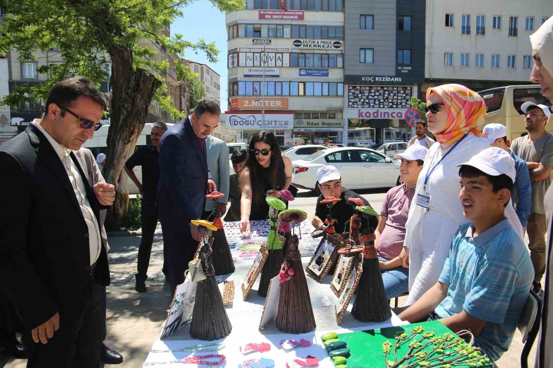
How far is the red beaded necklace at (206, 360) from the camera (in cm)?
149.3
